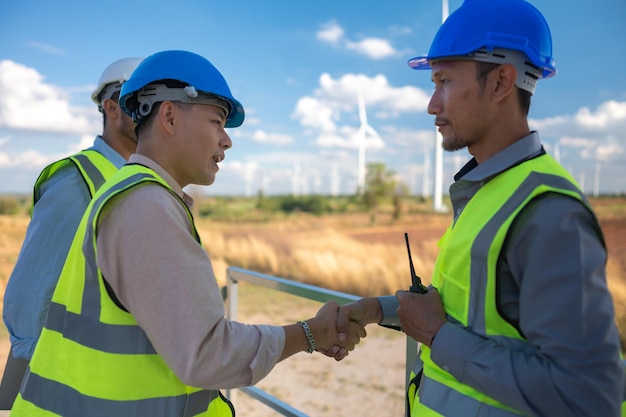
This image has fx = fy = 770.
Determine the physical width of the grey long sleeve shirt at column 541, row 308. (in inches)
20in

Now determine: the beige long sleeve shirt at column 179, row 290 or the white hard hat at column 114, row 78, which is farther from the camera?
The white hard hat

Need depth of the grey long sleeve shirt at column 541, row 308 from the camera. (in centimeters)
144cm

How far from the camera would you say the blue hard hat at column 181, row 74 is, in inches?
69in

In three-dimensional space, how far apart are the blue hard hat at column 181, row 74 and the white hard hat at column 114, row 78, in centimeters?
82cm

